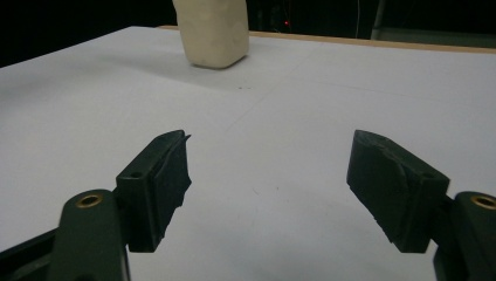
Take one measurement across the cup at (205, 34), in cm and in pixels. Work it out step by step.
Physical size ≈ 9.7 cm
Endpoints: (180, 34), (248, 34)
Apparent size = 248 − 180 = 68 px
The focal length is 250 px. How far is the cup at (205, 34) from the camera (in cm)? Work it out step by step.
Depth = focal length × physical size / apparent size = 250 × 9.7 / 68 = 35.7 cm
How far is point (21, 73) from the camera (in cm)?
42.9
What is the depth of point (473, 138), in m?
0.207
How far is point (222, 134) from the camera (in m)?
0.241
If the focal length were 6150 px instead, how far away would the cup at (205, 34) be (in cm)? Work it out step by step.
Depth = focal length × physical size / apparent size = 6150 × 9.7 / 68 = 877.3 cm
